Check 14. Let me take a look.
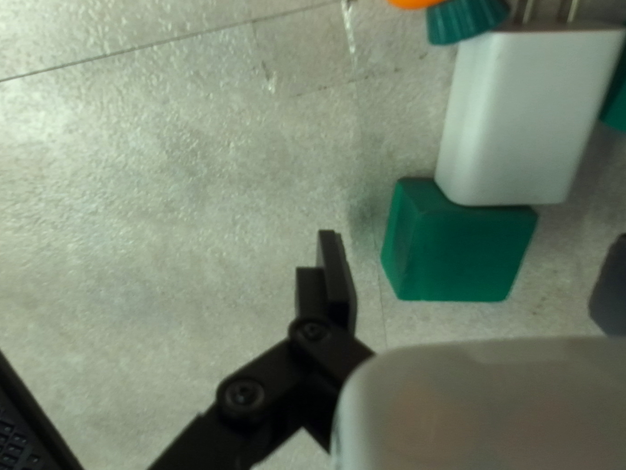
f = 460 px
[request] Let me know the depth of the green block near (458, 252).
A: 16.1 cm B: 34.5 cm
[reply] A: 16.1 cm
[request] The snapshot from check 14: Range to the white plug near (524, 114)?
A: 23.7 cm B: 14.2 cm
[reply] B: 14.2 cm
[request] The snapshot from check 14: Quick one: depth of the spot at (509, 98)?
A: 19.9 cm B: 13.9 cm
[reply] B: 13.9 cm
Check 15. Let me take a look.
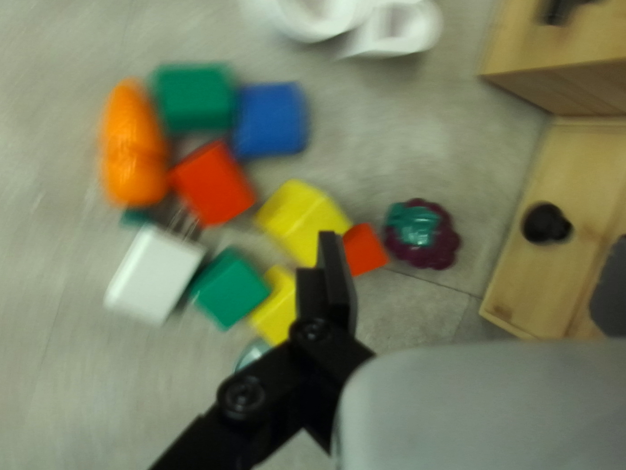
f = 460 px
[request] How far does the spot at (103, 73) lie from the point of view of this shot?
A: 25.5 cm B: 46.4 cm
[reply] A: 25.5 cm
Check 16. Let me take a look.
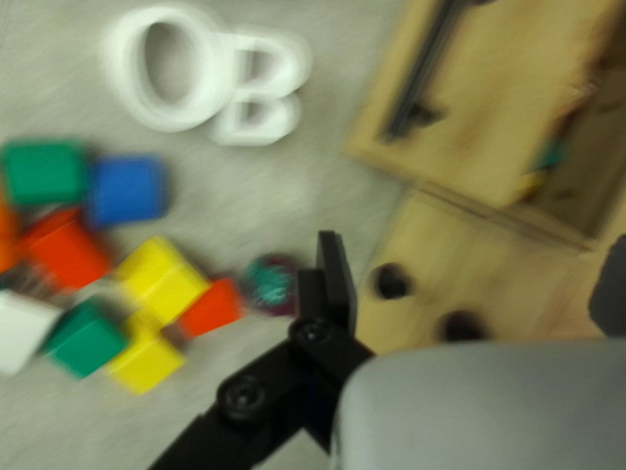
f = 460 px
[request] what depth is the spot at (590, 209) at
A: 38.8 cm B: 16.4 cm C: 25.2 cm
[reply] A: 38.8 cm
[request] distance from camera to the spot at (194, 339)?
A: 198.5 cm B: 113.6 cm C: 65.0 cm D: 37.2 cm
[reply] D: 37.2 cm
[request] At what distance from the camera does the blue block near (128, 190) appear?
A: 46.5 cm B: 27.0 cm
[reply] B: 27.0 cm
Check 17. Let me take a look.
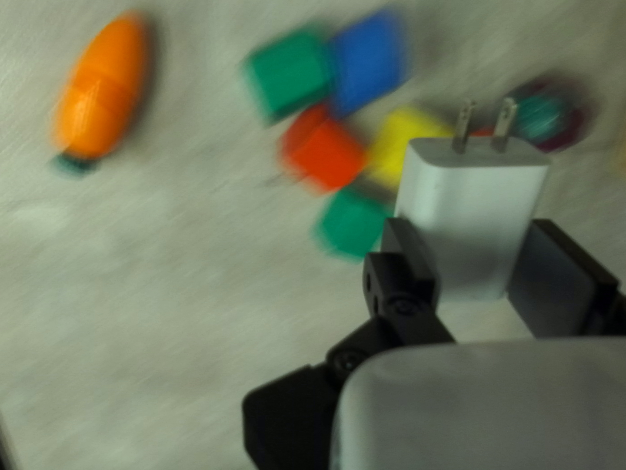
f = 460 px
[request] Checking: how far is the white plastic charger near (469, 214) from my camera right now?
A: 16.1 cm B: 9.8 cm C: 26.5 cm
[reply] A: 16.1 cm
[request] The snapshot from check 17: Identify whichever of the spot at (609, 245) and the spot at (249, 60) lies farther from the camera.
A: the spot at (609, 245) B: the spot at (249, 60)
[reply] A: the spot at (609, 245)
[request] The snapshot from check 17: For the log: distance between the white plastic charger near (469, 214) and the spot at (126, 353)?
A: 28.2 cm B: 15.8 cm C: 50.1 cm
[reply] A: 28.2 cm
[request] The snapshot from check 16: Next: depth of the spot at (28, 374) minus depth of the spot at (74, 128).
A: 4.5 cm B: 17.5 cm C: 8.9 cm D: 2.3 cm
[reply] A: 4.5 cm
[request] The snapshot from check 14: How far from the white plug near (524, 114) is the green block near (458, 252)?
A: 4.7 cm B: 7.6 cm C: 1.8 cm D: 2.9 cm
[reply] A: 4.7 cm
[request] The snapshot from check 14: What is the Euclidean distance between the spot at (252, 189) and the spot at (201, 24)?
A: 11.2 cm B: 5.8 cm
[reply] B: 5.8 cm
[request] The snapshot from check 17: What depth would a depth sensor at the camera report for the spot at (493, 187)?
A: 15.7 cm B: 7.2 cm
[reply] A: 15.7 cm
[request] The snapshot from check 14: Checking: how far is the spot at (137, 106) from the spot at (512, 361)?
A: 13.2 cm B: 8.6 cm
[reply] A: 13.2 cm
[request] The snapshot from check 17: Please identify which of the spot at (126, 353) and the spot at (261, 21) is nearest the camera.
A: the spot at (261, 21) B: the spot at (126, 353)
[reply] A: the spot at (261, 21)
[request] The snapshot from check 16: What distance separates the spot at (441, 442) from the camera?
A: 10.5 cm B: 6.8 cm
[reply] B: 6.8 cm
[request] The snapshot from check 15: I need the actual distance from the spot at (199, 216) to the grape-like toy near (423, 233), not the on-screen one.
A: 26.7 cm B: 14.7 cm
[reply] B: 14.7 cm
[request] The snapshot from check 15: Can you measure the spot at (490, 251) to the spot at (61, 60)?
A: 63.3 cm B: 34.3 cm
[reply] B: 34.3 cm
